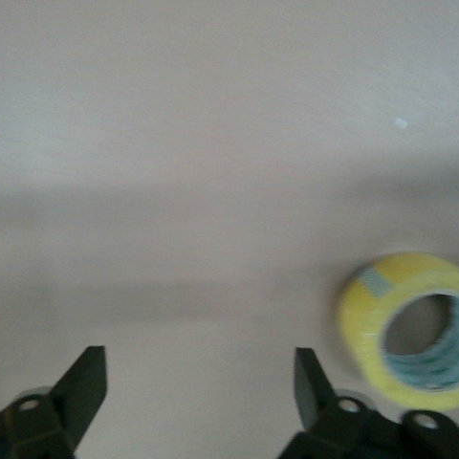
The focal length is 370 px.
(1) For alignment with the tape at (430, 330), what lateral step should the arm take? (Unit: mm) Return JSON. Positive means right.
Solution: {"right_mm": 182}
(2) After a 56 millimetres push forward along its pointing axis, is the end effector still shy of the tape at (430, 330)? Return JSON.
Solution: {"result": true}
